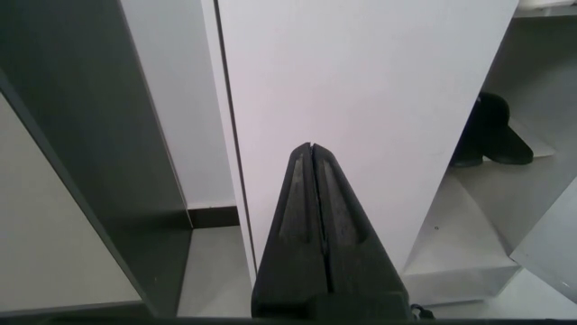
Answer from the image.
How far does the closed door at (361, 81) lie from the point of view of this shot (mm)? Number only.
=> 269
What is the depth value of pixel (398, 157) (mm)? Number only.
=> 330
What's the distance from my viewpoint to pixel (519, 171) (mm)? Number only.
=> 516
